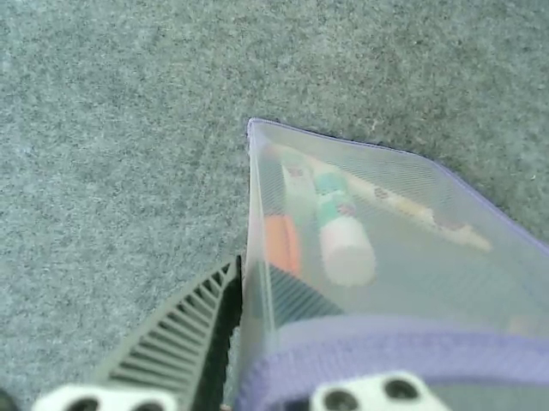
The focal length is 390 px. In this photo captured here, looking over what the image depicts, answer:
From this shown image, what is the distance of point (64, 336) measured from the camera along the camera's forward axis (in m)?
0.233

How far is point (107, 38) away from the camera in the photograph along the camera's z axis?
216 mm

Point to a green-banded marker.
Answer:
(342, 232)

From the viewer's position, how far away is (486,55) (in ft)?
0.760

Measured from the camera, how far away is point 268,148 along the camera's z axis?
0.229m

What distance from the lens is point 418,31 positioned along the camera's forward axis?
227 mm

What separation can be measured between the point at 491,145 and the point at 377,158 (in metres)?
0.074

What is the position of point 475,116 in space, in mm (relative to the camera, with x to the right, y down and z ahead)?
(125, -52, 237)

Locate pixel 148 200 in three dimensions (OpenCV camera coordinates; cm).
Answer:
(-7.0, -0.1, 23.0)

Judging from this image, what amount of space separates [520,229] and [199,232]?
0.199 metres

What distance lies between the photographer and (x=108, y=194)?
0.227 m

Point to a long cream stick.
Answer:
(412,210)

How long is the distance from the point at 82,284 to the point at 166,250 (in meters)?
0.052

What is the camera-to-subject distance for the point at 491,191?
0.245 m

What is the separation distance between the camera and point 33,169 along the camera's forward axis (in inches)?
8.76

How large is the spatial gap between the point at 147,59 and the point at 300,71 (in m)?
0.086
